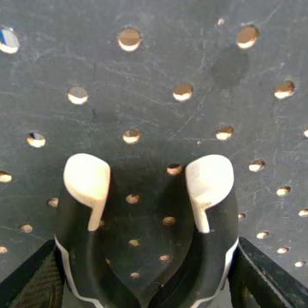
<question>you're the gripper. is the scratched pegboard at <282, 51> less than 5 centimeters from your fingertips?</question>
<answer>No</answer>
